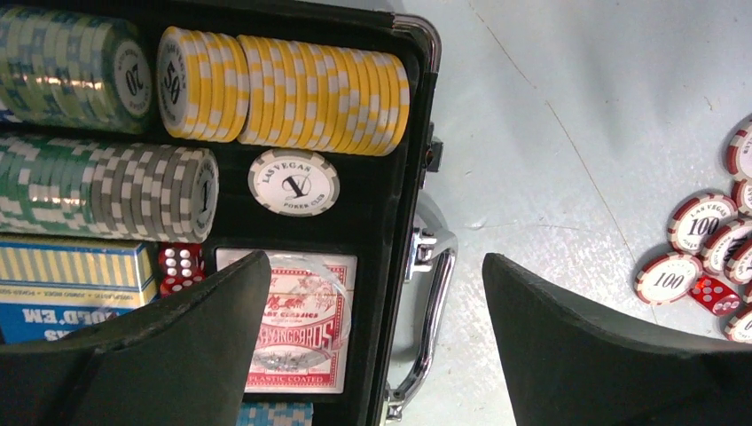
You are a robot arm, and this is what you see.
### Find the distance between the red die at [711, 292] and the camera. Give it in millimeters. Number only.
235

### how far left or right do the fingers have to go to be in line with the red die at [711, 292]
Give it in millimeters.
right: 210

